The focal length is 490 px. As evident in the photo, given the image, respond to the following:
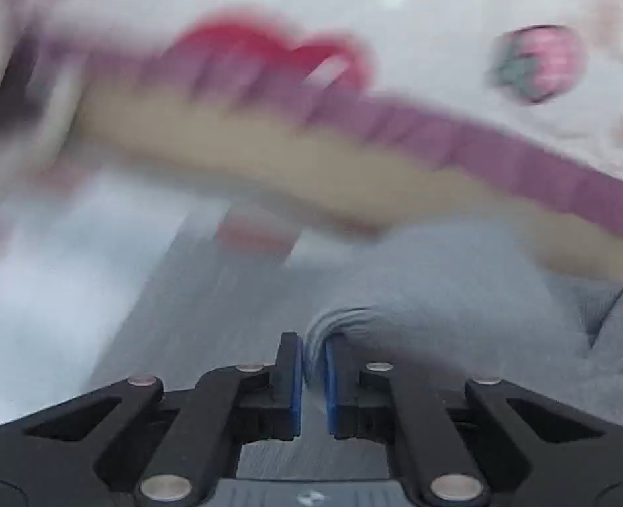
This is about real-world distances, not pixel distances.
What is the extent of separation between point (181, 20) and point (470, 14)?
0.25 meters

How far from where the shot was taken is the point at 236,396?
0.09m

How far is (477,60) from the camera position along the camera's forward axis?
0.37 metres

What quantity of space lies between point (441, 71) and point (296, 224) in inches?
7.15

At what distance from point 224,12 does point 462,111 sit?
22.3 centimetres

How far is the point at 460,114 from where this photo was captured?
390 millimetres

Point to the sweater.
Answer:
[468, 297]

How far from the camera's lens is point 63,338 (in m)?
0.27

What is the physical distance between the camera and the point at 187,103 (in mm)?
445

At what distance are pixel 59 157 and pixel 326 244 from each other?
289mm

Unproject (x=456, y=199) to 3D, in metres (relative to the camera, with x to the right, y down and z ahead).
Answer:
(0.129, -0.047, 0.425)

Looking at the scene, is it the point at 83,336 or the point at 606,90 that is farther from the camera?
the point at 606,90

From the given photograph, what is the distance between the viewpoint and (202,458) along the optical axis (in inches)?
2.74

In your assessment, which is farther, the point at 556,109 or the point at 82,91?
the point at 82,91

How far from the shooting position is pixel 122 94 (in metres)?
0.46

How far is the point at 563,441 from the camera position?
7.8 cm

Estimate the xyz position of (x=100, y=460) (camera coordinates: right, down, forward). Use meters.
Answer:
(-0.033, 0.032, 0.067)

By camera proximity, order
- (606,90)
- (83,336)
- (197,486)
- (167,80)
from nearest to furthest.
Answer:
(197,486) → (83,336) → (606,90) → (167,80)
